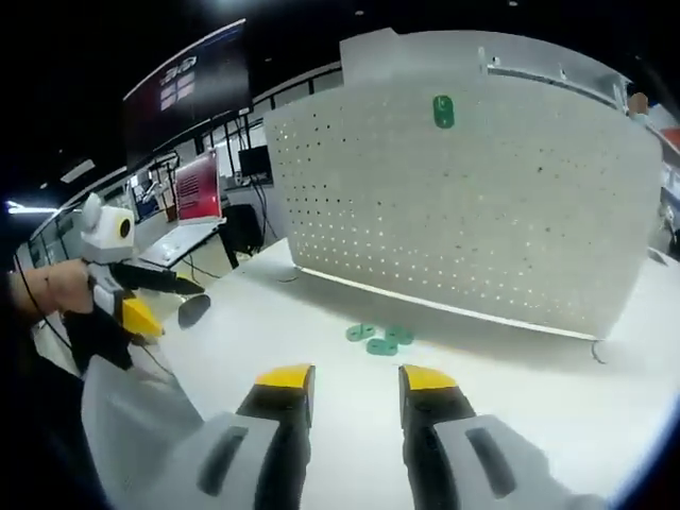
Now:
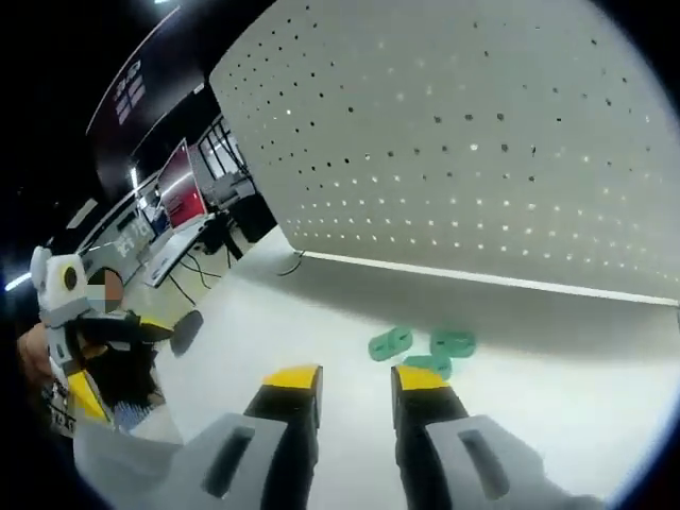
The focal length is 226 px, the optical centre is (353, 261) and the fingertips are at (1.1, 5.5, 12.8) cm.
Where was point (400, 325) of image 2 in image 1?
[368, 323]
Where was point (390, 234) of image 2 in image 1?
[370, 266]
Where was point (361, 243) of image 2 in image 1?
[349, 269]
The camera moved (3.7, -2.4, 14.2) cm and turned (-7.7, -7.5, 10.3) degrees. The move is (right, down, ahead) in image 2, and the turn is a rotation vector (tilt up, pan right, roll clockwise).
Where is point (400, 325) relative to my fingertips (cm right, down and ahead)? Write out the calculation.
Same point in image 1: (368, 323)
Lens distortion: small
Without the rotation = (368, 323) rotated by (7.7, 7.5, -10.3) degrees = (405, 286)
Shift in y = 286 - 325 = -39 px
Pixels from centre = 286 - 261 = 25 px
Depth = (focal length * move down - pixels from centre * move ahead) / shift = (226 * (-2.4) - 25 * 14.2) / (-39) = (-542.4 - 355) / (-39) = -897.4 / (-39) = 23.0 cm
Right of the camera ≈ 5.0 cm
Down from the camera ≈ 6.8 cm
Offset = (right, down, depth) - fingertips = (5.0, 6.8, 23.0) - (1.1, 5.5, 12.8) = (3.9, 1.3, 10.2) cm
Would closing now pinch that exact spot? no
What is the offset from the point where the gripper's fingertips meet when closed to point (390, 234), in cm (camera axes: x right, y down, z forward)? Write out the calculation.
Same point in image 1: (370, 266)
Lens distortion: small
Without the rotation = (370, 266) rotated by (7.7, 7.5, -10.3) degrees = (398, 230)
Shift in x = 398 - 390 = 8 px, too small to triangulate
Depth by eye ≈ 26.4 cm
Right of the camera = (x - centre x) * depth / focal length = (390 - 353) * 26.4 / 226 = 4.3 cm
Down from the camera = (y - centre y) * depth / focal length = (234 - 261) * 26.4 / 226 = -3.2 cm
Offset = (right, down, depth) - fingertips = (4.3, -3.2, 26.4) - (1.1, 5.5, 12.8) = (3.2, -8.7, 13.6) cm
Would closing now pinch that exact spot? no
